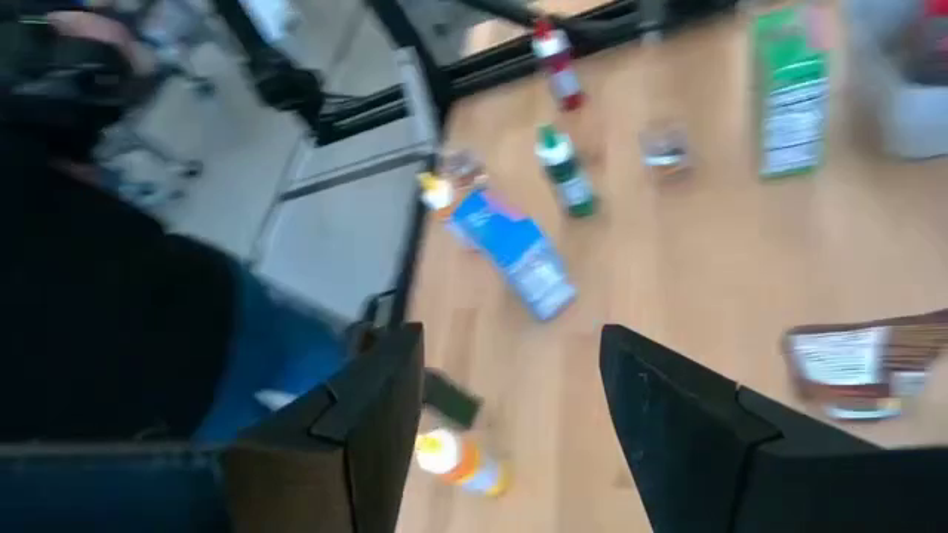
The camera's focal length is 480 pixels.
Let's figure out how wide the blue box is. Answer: 4.5 centimetres wide.
